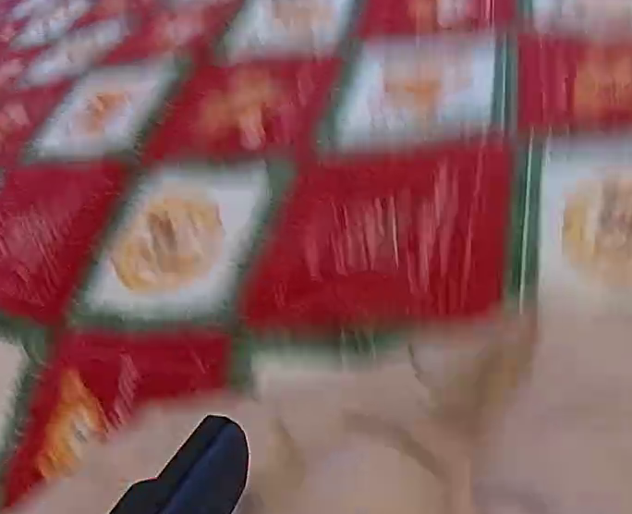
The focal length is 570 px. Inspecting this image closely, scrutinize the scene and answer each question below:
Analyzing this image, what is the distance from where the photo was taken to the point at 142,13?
0.403 m

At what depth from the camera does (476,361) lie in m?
0.142

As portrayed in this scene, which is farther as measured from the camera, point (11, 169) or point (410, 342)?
point (11, 169)

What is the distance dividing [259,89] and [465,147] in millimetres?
121

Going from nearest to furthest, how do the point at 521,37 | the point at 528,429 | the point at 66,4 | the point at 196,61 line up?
the point at 528,429 → the point at 521,37 → the point at 196,61 → the point at 66,4

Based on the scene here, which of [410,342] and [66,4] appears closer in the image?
[410,342]

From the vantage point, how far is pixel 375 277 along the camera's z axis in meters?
0.192

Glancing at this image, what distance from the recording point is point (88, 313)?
0.219m

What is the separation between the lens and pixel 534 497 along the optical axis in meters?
0.110

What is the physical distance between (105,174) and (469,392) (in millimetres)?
212

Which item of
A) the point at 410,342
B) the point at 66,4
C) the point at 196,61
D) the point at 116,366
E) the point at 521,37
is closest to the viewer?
the point at 410,342

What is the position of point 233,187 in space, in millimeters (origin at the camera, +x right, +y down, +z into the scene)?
(-36, -29, 245)

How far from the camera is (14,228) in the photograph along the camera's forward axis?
0.263 m

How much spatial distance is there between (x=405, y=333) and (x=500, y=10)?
0.682 feet

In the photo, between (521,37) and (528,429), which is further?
(521,37)

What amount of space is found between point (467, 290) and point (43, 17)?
51.6 centimetres

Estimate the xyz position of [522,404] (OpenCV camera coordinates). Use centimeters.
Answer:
(4.8, 3.6, 12.6)

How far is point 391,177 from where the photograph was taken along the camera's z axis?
0.221 meters

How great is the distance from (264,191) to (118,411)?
105 millimetres

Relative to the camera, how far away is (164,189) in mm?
256

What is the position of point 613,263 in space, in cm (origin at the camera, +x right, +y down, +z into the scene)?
(9.5, 0.2, 16.5)

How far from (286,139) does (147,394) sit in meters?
0.127

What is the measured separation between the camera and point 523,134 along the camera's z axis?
0.215 meters
